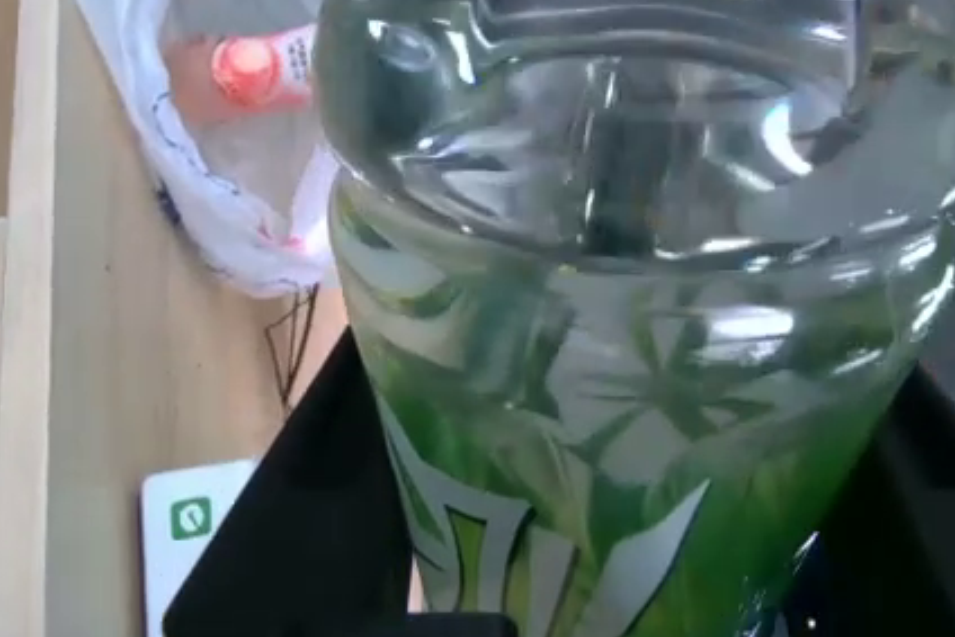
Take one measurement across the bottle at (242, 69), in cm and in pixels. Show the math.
Actual size ≈ 6.0 cm
Edge pixels: (238, 36), (248, 114)
Size in pixels = √((248 - 238)² + (114 - 36)²) = 79 px
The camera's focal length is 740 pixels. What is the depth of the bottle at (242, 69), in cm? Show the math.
Distance = focal length · actual size / size in pixels = 740 · 6.0 / 79 = 56.2 cm
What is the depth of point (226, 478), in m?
0.35
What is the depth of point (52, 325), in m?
0.30
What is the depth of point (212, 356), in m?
0.52
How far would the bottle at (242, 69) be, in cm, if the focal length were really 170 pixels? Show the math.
Distance = focal length · actual size / size in pixels = 170 · 6.0 / 79 = 12.9 cm
